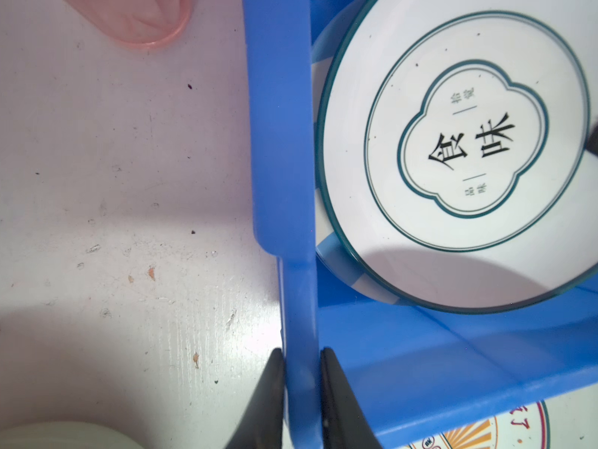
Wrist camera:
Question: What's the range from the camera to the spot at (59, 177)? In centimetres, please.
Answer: 14.6

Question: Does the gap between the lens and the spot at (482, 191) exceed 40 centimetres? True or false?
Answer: false

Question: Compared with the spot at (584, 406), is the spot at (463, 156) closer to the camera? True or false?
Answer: true

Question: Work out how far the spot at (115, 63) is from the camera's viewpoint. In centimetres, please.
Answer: 14.6

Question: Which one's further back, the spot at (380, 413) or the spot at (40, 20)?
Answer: spot at (40, 20)

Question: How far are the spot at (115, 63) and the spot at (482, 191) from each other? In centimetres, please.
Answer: 24.0

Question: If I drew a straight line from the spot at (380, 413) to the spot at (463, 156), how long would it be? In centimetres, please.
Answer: 14.7

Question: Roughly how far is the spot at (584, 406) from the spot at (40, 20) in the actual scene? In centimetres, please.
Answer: 56.6

